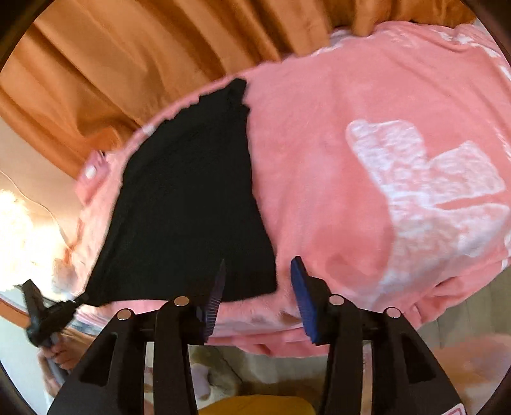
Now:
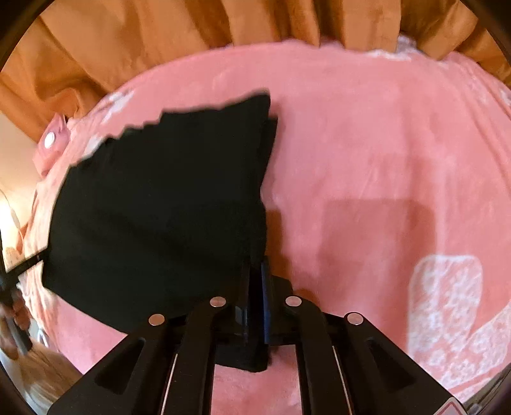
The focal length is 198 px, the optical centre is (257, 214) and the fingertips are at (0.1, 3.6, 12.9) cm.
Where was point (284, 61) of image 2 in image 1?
[259, 76]
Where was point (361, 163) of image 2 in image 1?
[305, 111]
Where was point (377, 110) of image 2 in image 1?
[314, 83]
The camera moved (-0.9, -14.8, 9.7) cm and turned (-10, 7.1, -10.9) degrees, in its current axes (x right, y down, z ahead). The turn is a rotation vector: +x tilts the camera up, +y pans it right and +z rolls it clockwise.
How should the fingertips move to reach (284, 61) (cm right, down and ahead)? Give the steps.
In image 1: (259, 76)
Lens distortion: too large to triangulate
Depth by eye ≈ 20.3 cm
Right of the camera ≈ 3.6 cm
Down from the camera ≈ -20.4 cm
From the fingertips = (right, down, depth) - fingertips = (3.6, -20.4, 20.3) - (0.1, 3.6, 12.9) = (3.5, -24.0, 7.4) cm
Would the fingertips close on that exact spot? no
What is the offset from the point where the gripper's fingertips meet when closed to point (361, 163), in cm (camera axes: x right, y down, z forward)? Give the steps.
In image 1: (305, 111)
Lens distortion: too large to triangulate
Depth by eye ≈ 14.1 cm
Right of the camera ≈ 8.5 cm
Down from the camera ≈ -4.1 cm
From the fingertips = (right, down, depth) - fingertips = (8.5, -4.1, 14.1) - (0.1, 3.6, 12.9) = (8.4, -7.7, 1.2) cm
Would the fingertips close on that exact spot? no
